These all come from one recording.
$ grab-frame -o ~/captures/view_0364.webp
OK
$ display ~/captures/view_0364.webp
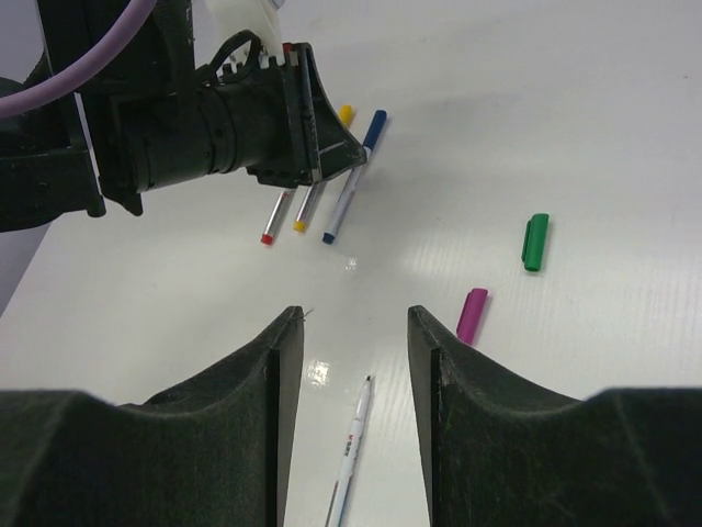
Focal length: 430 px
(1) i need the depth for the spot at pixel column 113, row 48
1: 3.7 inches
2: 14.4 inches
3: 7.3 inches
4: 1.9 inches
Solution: 3: 7.3 inches
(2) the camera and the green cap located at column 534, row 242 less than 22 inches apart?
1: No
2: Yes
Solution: 2: Yes
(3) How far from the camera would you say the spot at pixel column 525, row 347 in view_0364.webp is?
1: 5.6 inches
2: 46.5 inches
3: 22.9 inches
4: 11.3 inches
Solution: 4: 11.3 inches
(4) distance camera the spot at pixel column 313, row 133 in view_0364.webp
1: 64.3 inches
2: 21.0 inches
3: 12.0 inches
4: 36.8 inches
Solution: 3: 12.0 inches
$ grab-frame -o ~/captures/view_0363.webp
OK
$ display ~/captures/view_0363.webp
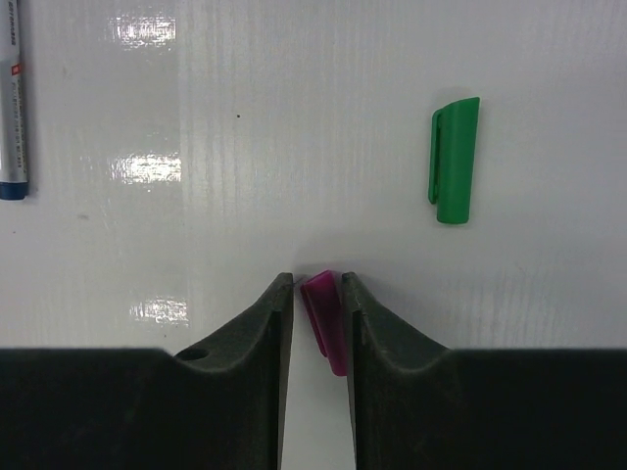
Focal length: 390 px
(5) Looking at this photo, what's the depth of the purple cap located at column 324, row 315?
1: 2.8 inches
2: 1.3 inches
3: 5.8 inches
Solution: 3: 5.8 inches
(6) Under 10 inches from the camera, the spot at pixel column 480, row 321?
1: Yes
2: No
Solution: 1: Yes
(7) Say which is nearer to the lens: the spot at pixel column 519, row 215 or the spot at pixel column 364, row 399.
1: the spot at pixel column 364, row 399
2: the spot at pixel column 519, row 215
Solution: 1: the spot at pixel column 364, row 399
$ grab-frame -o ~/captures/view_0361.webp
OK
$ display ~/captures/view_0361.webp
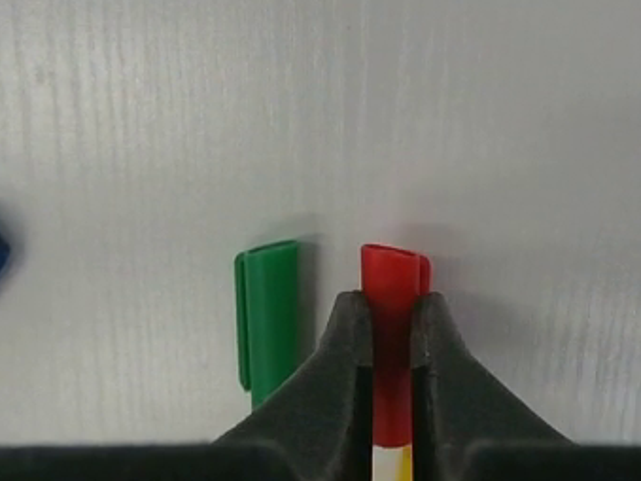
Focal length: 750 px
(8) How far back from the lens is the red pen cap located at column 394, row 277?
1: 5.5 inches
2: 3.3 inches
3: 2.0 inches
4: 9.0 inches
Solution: 1: 5.5 inches
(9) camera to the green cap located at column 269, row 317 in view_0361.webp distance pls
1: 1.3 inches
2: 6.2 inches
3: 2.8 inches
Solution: 2: 6.2 inches
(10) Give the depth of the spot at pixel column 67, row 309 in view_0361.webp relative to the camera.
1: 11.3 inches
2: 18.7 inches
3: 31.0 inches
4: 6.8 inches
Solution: 4: 6.8 inches
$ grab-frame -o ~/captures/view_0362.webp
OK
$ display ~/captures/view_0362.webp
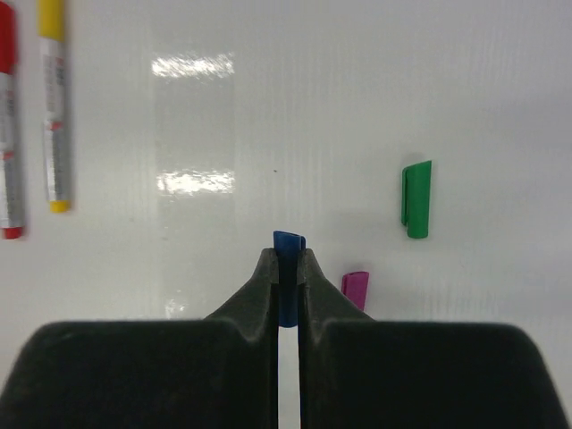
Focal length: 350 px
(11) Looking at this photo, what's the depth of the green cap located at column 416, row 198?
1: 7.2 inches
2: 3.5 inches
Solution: 1: 7.2 inches
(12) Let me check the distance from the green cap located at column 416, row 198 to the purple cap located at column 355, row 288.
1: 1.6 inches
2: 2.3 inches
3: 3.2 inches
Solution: 2: 2.3 inches
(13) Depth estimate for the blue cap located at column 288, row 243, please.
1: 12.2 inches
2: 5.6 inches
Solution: 2: 5.6 inches
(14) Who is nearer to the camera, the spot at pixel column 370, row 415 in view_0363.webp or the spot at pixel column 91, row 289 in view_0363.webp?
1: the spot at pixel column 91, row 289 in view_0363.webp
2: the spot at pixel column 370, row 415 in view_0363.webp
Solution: 2: the spot at pixel column 370, row 415 in view_0363.webp
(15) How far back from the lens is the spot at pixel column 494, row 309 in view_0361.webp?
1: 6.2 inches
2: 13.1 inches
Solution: 1: 6.2 inches
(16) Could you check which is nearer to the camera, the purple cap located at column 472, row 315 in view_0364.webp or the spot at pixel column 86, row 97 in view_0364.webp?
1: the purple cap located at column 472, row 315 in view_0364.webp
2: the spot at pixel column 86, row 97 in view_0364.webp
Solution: 2: the spot at pixel column 86, row 97 in view_0364.webp
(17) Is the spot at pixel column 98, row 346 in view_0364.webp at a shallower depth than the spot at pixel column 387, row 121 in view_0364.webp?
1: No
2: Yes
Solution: 1: No
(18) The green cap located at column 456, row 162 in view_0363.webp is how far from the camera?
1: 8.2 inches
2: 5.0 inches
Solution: 2: 5.0 inches
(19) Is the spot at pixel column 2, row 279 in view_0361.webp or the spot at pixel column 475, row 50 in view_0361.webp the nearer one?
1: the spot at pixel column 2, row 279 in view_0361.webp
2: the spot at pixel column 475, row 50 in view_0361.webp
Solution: 2: the spot at pixel column 475, row 50 in view_0361.webp
